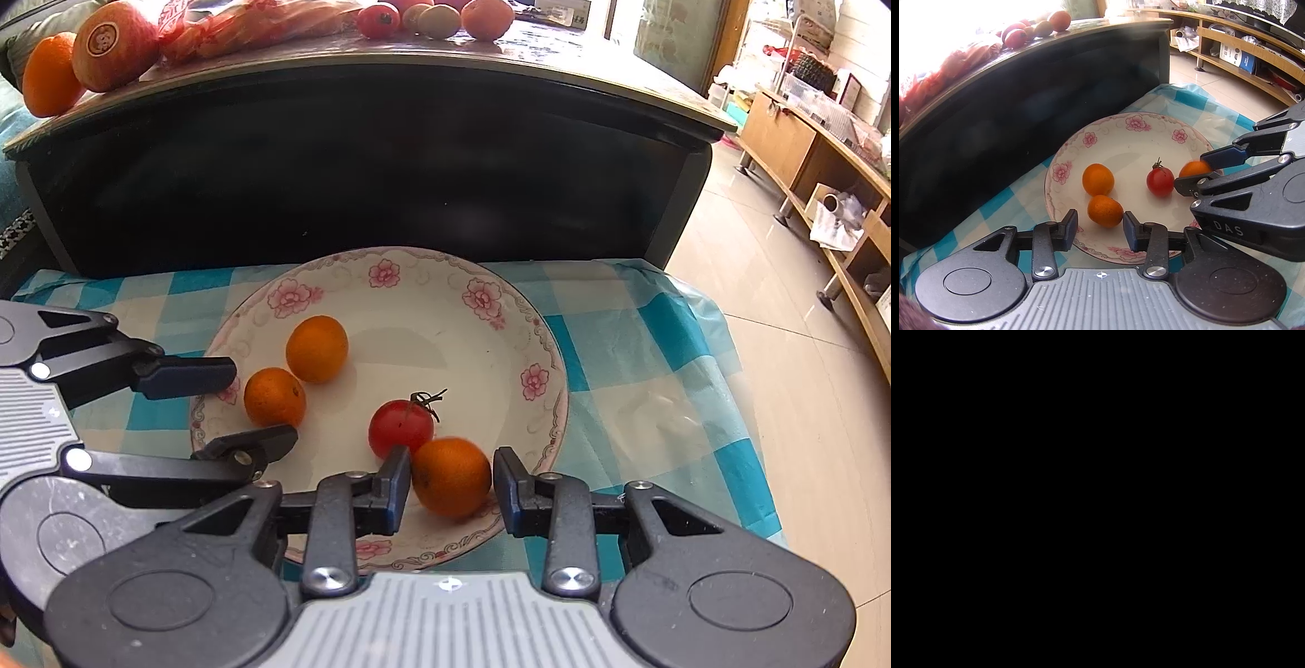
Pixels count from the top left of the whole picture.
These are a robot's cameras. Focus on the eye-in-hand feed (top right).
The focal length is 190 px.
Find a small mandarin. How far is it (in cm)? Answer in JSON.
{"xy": [1105, 211], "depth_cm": 14.7}
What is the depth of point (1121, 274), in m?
0.061
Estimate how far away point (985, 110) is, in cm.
17.7
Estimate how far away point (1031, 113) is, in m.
0.213
